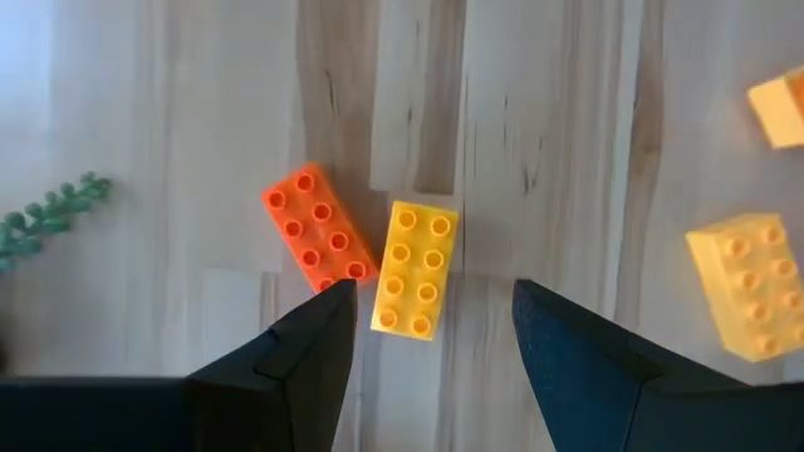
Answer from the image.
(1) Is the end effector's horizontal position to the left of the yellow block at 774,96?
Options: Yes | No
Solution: Yes
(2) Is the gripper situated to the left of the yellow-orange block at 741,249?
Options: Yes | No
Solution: Yes
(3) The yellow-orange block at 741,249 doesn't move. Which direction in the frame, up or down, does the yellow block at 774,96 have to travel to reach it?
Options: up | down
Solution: down
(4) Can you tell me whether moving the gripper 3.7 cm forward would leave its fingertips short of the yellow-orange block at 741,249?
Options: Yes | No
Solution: Yes
